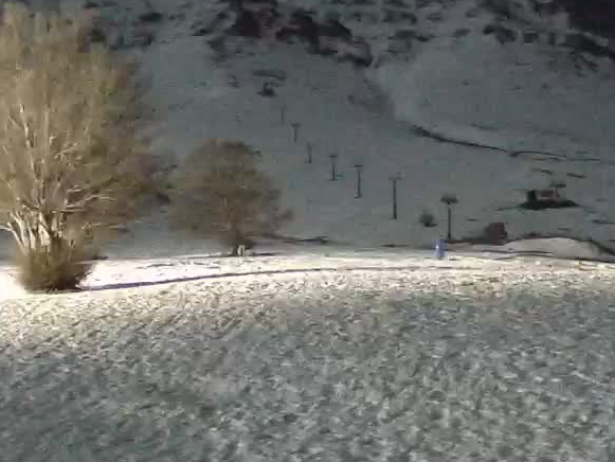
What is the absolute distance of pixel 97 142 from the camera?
44.2m

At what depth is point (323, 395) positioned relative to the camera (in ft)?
69.7

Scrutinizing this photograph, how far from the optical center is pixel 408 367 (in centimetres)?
2281

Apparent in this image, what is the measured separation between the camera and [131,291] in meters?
37.3

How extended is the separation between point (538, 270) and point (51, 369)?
25.5 metres

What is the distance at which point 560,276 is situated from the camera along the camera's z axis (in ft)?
128

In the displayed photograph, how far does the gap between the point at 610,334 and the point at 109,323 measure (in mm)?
12418

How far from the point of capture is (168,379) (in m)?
22.8

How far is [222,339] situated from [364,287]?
32.5 feet

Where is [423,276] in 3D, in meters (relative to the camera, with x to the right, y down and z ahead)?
(4.03, 1.58, 39.31)

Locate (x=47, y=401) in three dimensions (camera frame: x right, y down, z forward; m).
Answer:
(-4.83, 3.18, 21.42)

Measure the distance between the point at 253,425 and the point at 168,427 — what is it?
1.45 meters

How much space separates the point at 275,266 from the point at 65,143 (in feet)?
35.2

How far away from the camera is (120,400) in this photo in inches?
843

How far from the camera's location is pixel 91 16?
48345 mm

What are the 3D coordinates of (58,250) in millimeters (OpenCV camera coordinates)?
(-9006, 762, 42135)

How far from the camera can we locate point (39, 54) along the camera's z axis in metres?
44.5

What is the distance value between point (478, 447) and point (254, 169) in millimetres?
58716
